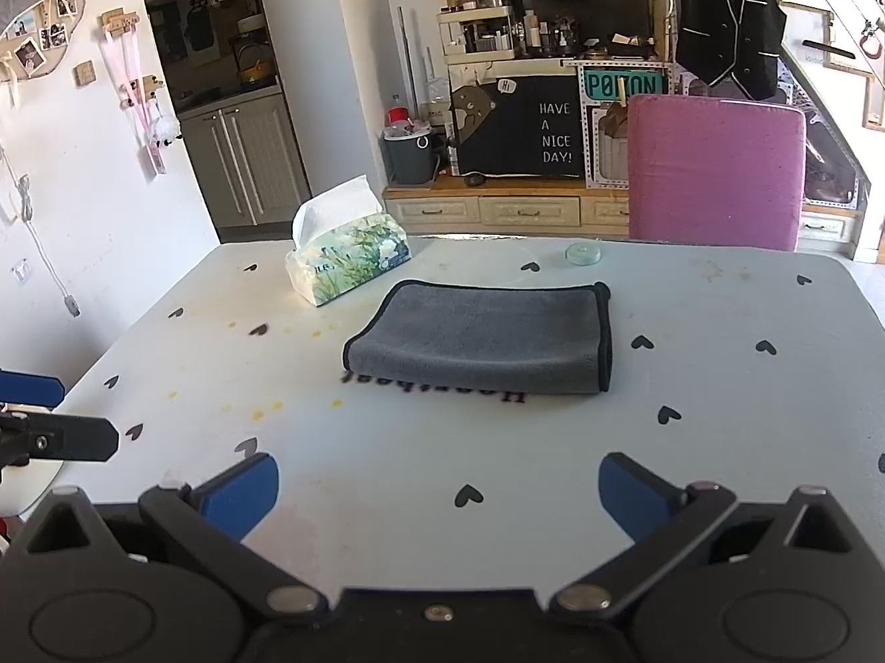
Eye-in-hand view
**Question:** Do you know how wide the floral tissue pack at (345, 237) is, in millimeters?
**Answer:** Maybe 175 millimeters.

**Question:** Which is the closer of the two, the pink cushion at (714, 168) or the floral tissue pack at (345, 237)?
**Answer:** The nearer one is the floral tissue pack.

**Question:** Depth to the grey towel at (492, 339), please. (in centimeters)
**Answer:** 56.3 centimeters from the camera.

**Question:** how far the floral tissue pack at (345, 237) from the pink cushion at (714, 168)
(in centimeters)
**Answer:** Best guess: 156.5 centimeters.

